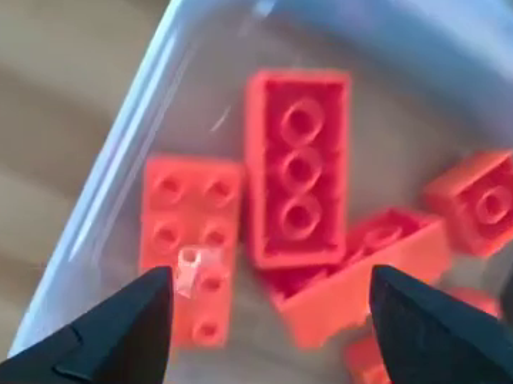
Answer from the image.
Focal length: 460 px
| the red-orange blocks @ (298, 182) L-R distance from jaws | right: 1.1 centimetres |
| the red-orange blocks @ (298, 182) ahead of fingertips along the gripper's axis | 4.5 centimetres |
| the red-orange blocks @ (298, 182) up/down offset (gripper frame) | up: 1.1 centimetres |
